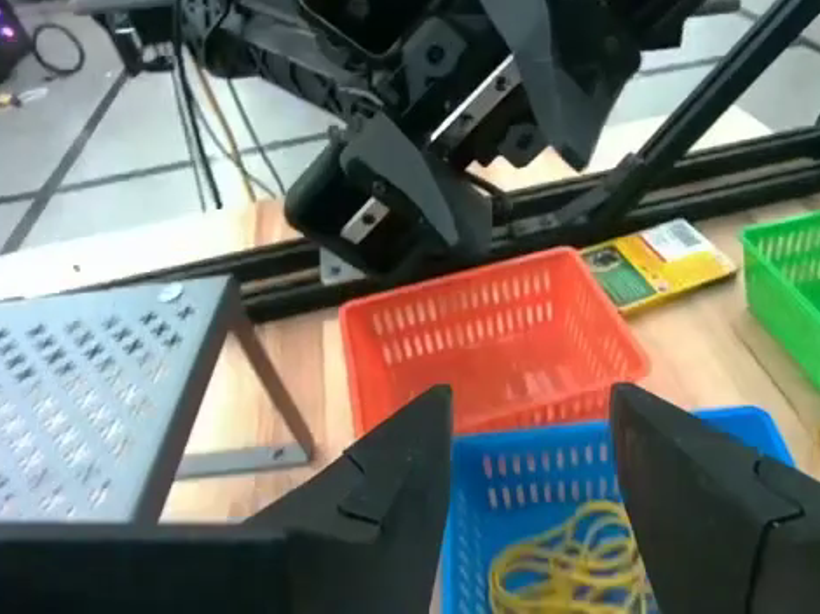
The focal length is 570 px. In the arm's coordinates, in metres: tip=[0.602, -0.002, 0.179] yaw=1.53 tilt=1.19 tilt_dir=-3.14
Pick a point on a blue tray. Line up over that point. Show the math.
Blue tray: at (524, 475)
Where the gripper would land: below the picture
Offset right in the picture ≈ -0.008 m
Offset up in the picture ≈ 0.083 m
Picture right, in the arm's axes = (cos(yaw), sin(yaw)) = (cos(1.53), sin(1.53)) = (0.041, 0.999)
Picture up, in the arm's axes = (-sin(yaw), cos(yaw)) = (-0.999, 0.041)
Move = offset right × picture right + offset up × picture up = -0.008 × (0.041, 0.999) + 0.083 × (-0.999, 0.041) = (-0.083, -0.005) m
New position = tip + move = (0.602, -0.002) + (-0.083, -0.005) = (0.519, -0.007) m
Length of the move = √((-0.083)² + (-0.005)²) = 0.083 m
Lined up to begin with (within 0.02 m)? 0.083 ≥ 0.02, so no
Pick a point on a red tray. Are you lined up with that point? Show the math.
Red tray: at (487, 335)
Where the gripper would land: below the picture
Offset right in the picture ≈ -0.029 m
Offset up in the picture ≈ 0.202 m
Picture right, in the arm's axes = (cos(yaw), sin(yaw)) = (cos(1.53), sin(1.53)) = (0.041, 0.999)
Picture up, in the arm's axes = (-sin(yaw), cos(yaw)) = (-0.999, 0.041)
Move = offset right × picture right + offset up × picture up = -0.029 × (0.041, 0.999) + 0.202 × (-0.999, 0.041) = (-0.203, -0.021) m
New position = tip + move = (0.602, -0.002) + (-0.203, -0.021) = (0.399, -0.023) m
Length of the move = √((-0.203)² + (-0.021)²) = 0.204 m
Lined up (within 0.02 m)? 0.204 ≥ 0.02, so no
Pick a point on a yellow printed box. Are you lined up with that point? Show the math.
Yellow printed box: at (653, 264)
Where the gripper would land: below the picture
Offset right in the picture ≈ 0.094 m
Offset up in the picture ≈ 0.261 m
Picture right, in the arm's axes = (cos(yaw), sin(yaw)) = (cos(1.53), sin(1.53)) = (0.041, 0.999)
Picture up, in the arm's axes = (-sin(yaw), cos(yaw)) = (-0.999, 0.041)
Move = offset right × picture right + offset up × picture up = 0.094 × (0.041, 0.999) + 0.261 × (-0.999, 0.041) = (-0.257, 0.105) m
New position = tip + move = (0.602, -0.002) + (-0.257, 0.105) = (0.345, 0.103) m
Length of the move = √((-0.257)² + 0.105²) = 0.278 m
Lined up (within 0.02 m)? 0.278 ≥ 0.02, so no
